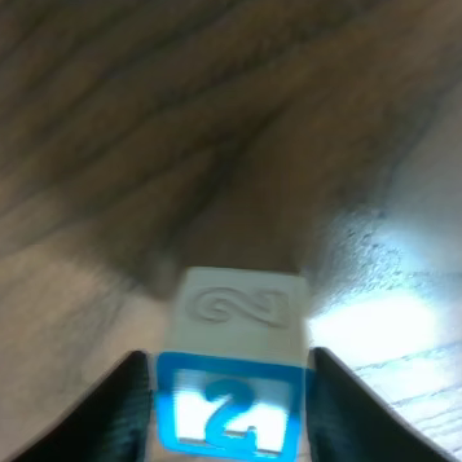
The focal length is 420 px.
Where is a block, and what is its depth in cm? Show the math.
Location: (233, 357)
Opposite edges: (158, 358), (304, 370)
Size in the image = sqrt((304 - 158)^2 + (370 - 358)^2) = 146 px
True size ≈ 2.8 cm
Depth = focal length * true size / size in the image = 420 * 2.8 / 146 = 8.1 cm
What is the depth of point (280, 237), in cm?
9.9
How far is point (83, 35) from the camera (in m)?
0.085
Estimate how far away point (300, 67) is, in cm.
8.2
